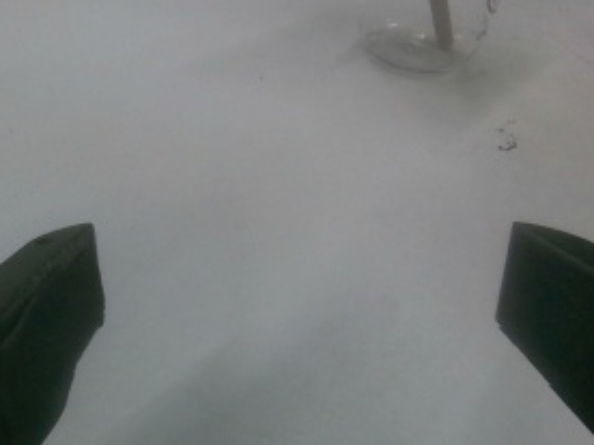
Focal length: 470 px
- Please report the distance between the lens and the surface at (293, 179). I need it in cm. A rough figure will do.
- ~20 centimetres
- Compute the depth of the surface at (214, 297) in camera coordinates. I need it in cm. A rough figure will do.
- ~16 centimetres
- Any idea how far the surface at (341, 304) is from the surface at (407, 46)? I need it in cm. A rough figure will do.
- ~17 centimetres
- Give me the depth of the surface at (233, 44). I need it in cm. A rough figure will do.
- ~27 centimetres
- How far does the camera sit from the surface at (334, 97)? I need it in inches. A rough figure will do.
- ~10 inches
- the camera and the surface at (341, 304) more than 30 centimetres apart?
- nope
